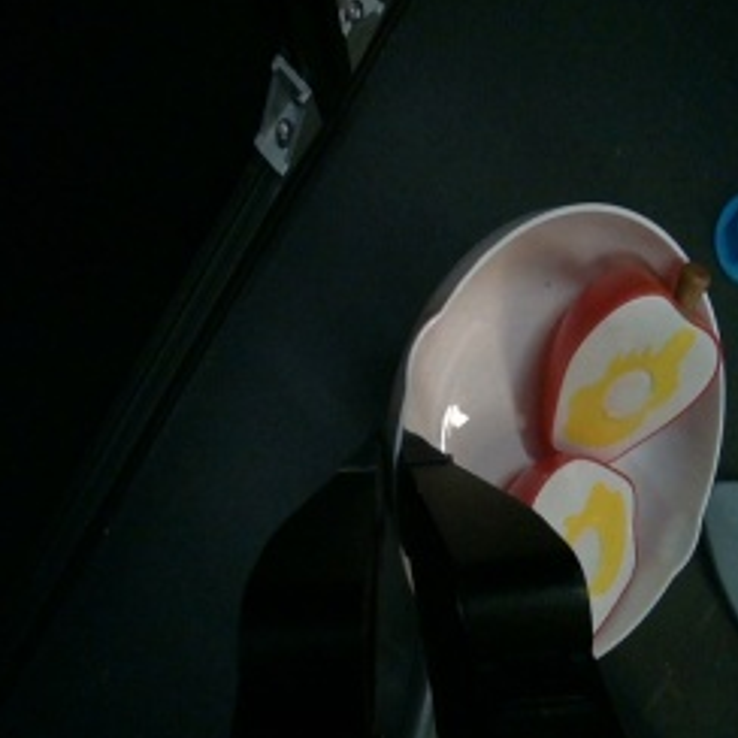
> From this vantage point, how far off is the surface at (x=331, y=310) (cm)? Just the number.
25.4
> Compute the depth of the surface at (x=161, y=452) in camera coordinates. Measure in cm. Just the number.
26.3
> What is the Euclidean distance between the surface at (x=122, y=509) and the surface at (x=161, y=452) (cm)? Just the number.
3.4
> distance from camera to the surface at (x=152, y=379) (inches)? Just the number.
10.2
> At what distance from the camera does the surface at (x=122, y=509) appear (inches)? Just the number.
10.5
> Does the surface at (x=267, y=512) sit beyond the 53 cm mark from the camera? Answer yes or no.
no
